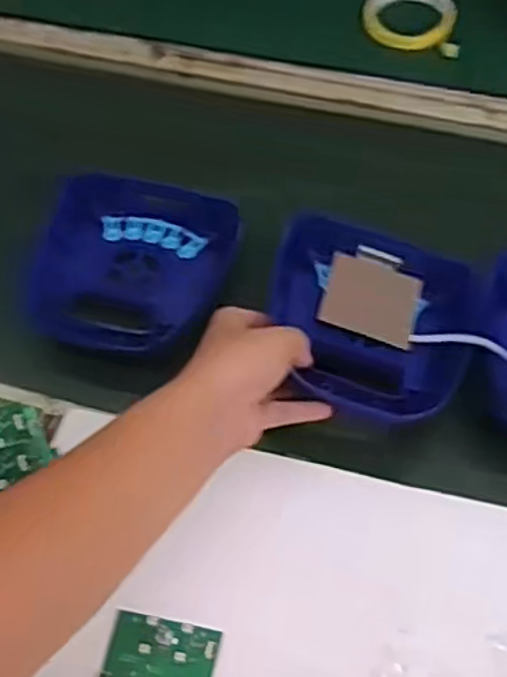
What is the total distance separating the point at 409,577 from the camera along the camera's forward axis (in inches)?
20.21

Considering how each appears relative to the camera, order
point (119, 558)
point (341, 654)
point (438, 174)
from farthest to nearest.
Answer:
point (438, 174)
point (341, 654)
point (119, 558)

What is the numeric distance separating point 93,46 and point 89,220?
0.833 feet

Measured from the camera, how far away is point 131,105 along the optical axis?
854 mm

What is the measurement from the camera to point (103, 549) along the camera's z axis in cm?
38.2

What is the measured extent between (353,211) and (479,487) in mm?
378

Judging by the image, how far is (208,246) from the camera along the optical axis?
69.6 cm

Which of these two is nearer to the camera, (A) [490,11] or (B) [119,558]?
(B) [119,558]

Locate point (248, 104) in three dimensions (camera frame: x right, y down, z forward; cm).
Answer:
(-1.0, -22.8, 86.5)

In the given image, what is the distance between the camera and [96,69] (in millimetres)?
851

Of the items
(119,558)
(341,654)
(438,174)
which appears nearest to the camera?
(119,558)

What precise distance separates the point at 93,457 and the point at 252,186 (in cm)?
53.9

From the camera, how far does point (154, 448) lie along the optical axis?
411mm

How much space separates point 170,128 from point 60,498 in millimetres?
572

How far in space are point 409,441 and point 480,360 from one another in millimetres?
80

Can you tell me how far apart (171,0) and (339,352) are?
48.3 centimetres

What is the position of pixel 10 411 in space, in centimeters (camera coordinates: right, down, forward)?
(-17.2, 5.4, 52.0)

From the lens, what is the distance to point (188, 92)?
2.825 feet

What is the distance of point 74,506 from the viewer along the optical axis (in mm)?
373

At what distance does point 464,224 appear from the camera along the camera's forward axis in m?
0.849

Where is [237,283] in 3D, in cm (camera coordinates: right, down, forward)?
(-2.1, -5.2, 89.9)

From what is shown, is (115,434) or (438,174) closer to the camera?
(115,434)

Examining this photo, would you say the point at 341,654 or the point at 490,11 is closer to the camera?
the point at 341,654
